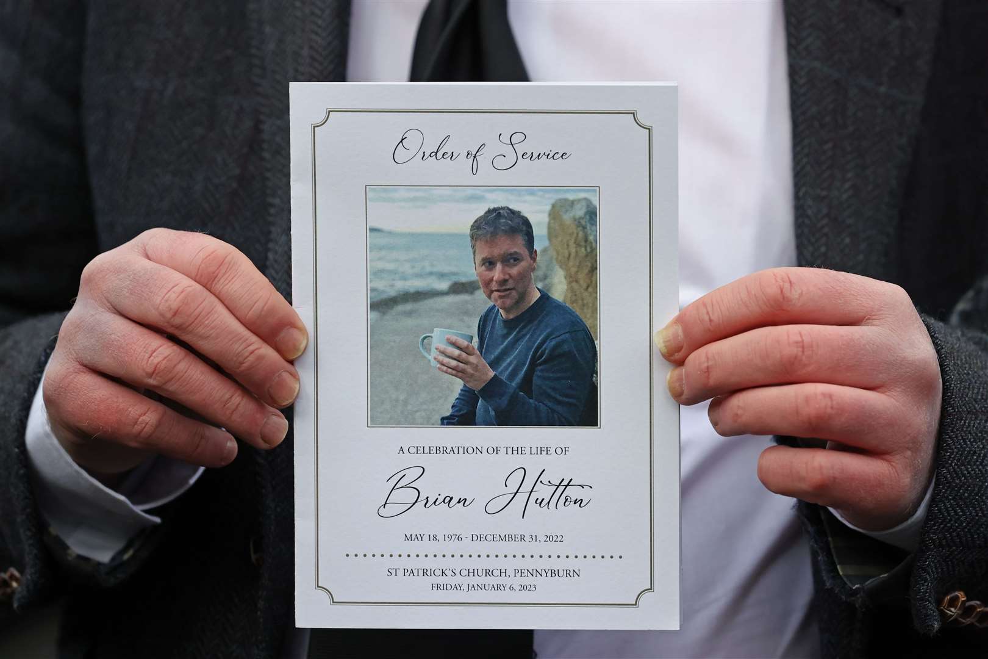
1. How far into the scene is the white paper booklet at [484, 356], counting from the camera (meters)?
0.412m
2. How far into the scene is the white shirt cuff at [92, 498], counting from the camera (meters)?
0.457m
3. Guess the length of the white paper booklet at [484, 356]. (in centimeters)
20.2cm
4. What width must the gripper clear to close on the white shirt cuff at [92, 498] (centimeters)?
6.1cm
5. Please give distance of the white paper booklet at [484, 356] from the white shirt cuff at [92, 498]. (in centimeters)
18.0cm
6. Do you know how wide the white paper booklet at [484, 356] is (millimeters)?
134mm
